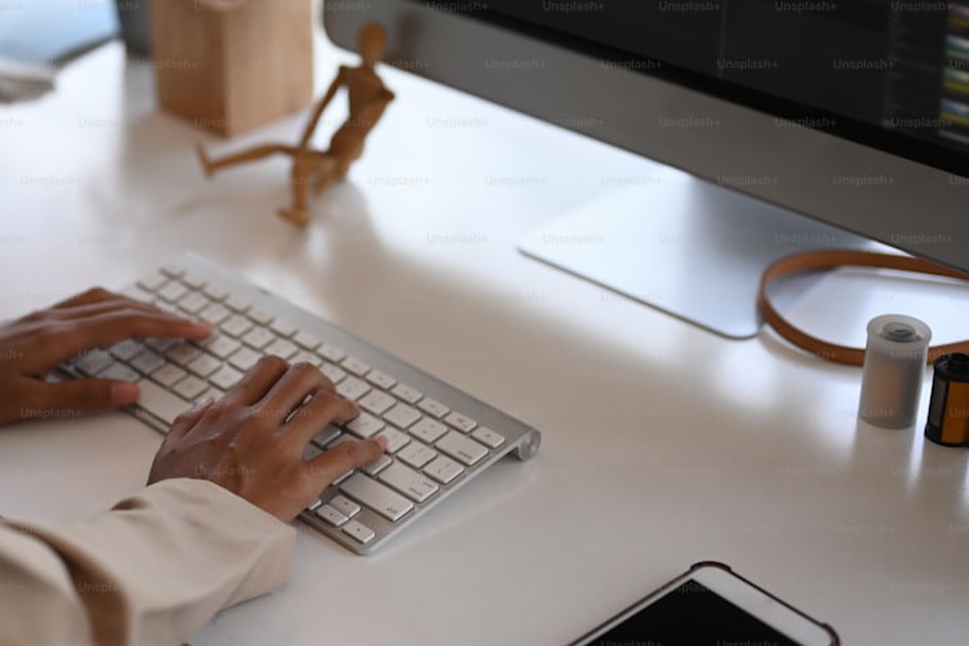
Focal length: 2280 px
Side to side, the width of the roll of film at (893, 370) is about 0.03 meters.
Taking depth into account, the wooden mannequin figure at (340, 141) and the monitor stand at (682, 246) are 0.21 meters apart.
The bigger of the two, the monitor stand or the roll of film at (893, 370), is the monitor stand.
